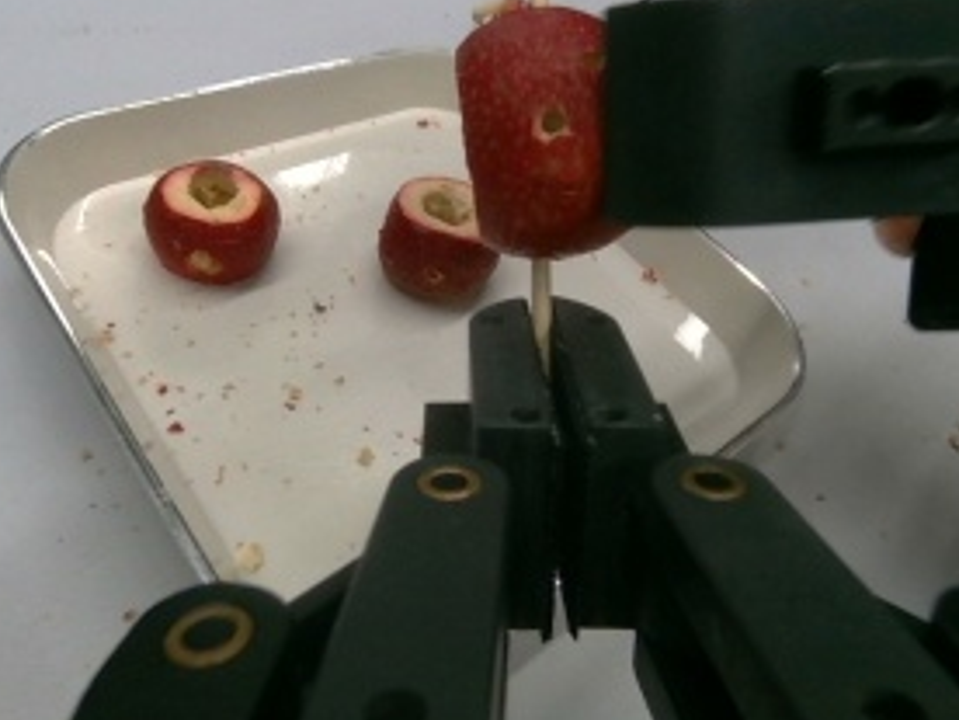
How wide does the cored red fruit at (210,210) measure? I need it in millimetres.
29
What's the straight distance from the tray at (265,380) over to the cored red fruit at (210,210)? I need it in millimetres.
40
